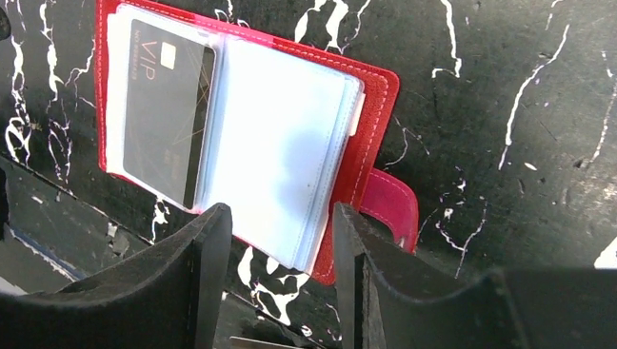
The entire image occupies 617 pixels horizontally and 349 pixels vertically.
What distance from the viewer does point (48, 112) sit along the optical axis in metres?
0.26

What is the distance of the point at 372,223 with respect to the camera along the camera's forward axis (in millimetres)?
188

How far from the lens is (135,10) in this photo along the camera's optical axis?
0.19 metres

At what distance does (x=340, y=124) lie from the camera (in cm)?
16.7

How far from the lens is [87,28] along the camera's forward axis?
0.743ft

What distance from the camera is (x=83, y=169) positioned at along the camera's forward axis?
26.6 centimetres

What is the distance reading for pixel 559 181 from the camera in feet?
0.50

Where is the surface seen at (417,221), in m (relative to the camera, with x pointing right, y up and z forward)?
(0.047, -0.020, 0.179)

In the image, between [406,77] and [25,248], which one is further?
[25,248]

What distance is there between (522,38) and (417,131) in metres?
0.05

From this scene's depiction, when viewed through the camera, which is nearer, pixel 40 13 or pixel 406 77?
pixel 406 77

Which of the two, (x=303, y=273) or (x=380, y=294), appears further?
(x=303, y=273)

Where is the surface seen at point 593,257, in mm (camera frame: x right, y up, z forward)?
(106, -31, 156)

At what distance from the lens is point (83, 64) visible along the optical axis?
0.24m

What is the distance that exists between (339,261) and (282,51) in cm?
9.8

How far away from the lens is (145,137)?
21.5 centimetres

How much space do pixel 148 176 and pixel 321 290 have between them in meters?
0.11

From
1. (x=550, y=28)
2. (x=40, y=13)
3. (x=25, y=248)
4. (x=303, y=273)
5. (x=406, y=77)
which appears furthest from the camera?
(x=25, y=248)

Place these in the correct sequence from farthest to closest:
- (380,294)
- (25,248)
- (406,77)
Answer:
(25,248), (406,77), (380,294)

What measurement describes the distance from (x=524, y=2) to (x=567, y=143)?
0.170ft

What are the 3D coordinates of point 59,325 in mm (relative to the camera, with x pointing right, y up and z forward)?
(-28, -17, 45)

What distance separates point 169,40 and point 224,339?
0.18 m

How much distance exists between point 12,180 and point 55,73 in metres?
0.12
